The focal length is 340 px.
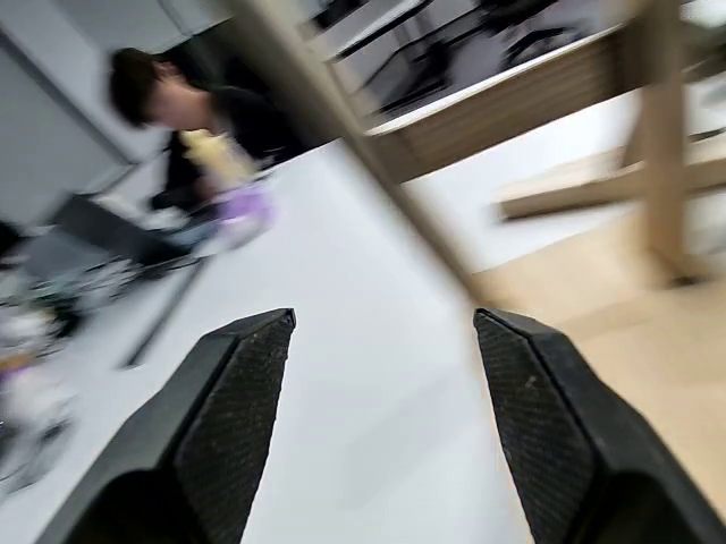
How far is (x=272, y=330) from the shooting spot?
0.09m

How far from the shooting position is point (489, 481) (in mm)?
176

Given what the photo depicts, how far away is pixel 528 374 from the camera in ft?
0.22

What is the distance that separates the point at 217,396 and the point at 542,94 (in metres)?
0.16

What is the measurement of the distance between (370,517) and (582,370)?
17.8 cm

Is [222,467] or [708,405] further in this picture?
[708,405]

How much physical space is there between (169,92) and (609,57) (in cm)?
112.2

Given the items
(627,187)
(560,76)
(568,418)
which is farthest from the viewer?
(627,187)

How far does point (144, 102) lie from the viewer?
0.92 meters

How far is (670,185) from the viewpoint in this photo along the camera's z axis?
161mm

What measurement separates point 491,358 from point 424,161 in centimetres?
10.1

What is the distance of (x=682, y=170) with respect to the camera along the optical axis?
0.15 meters

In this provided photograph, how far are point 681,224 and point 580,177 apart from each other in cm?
11.7

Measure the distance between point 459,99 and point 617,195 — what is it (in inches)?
7.26

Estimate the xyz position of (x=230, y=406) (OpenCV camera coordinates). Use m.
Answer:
(-0.027, 0.021, 0.065)

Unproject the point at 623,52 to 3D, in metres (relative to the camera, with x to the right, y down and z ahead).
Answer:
(0.096, -0.093, 0.131)

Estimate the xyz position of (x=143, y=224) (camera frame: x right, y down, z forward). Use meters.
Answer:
(-0.527, -0.159, 0.788)

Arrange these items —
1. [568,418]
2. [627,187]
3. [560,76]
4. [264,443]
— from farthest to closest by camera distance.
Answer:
[627,187], [560,76], [264,443], [568,418]

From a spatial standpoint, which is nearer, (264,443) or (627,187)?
(264,443)

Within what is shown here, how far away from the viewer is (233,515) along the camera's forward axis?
0.213 feet

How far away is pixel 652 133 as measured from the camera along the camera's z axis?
0.489ft

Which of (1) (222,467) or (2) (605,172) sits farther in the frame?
(2) (605,172)

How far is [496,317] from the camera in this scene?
85 millimetres
